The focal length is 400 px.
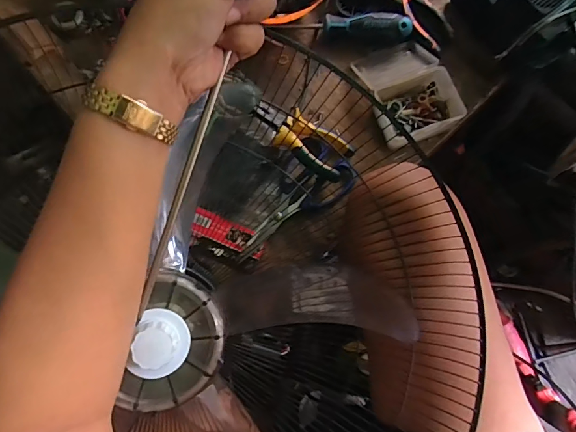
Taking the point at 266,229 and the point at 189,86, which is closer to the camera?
the point at 189,86

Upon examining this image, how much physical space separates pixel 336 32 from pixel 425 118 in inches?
6.32

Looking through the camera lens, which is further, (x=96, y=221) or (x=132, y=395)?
(x=132, y=395)

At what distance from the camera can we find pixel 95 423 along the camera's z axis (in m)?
0.247

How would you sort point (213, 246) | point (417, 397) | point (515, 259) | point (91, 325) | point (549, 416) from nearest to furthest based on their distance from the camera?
point (91, 325) → point (417, 397) → point (213, 246) → point (549, 416) → point (515, 259)

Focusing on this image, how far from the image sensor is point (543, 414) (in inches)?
23.69

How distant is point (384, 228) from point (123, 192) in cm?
25.3

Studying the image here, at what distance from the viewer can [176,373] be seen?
312 mm

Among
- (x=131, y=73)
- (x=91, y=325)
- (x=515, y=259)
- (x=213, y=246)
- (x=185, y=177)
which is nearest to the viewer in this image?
(x=131, y=73)

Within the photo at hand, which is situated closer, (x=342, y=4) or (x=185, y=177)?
(x=185, y=177)

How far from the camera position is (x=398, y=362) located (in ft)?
1.315

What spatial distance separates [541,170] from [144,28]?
674mm

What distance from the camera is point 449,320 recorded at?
36.8 cm

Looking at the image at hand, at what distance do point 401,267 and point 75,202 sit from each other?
0.962 feet

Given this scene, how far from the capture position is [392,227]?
391 mm

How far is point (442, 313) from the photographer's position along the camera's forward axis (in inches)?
14.62

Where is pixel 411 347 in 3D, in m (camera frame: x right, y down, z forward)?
(0.119, 0.127, 0.383)

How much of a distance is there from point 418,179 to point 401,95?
18.6cm

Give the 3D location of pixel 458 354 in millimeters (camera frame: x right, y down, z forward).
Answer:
(155, 126, 360)

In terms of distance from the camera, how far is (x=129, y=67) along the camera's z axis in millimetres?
209

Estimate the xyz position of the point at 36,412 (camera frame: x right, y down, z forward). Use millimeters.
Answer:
(-142, 111, 223)

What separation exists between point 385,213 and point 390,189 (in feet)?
0.080

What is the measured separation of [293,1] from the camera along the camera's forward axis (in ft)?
1.682
